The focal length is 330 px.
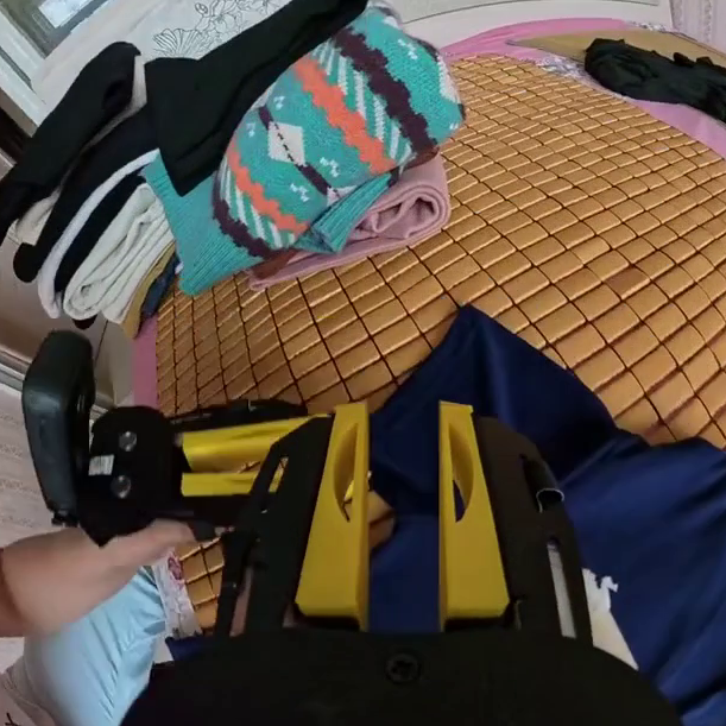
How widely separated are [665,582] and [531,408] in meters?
0.15

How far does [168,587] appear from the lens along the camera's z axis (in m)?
0.26

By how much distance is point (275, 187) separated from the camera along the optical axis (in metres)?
0.24

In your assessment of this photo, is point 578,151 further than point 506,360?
Yes

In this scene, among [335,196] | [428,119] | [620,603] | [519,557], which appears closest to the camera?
[519,557]

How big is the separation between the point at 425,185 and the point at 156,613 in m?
0.52

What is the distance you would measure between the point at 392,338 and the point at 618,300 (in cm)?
18.5

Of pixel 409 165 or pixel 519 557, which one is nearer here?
pixel 519 557

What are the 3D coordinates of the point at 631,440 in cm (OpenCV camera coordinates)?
(16.6, 4.4, 16.0)

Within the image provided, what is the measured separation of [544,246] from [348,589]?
295 mm

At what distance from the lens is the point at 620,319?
0.664 feet

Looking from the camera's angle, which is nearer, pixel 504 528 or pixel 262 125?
pixel 504 528

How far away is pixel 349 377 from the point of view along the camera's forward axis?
271 millimetres

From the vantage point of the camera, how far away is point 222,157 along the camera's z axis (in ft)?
0.91

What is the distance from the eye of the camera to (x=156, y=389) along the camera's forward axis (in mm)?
388

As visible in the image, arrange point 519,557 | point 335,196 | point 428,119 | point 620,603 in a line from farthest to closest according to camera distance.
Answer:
1. point 335,196
2. point 428,119
3. point 620,603
4. point 519,557

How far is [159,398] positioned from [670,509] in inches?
19.65

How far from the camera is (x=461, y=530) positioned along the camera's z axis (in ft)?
0.22

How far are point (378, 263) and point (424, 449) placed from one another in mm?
188

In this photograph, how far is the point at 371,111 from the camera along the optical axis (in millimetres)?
199

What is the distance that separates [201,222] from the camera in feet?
0.95

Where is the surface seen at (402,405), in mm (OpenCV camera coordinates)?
(28, 31, 239)

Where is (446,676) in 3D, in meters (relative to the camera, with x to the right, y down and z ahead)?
(0.011, 0.048, 0.035)
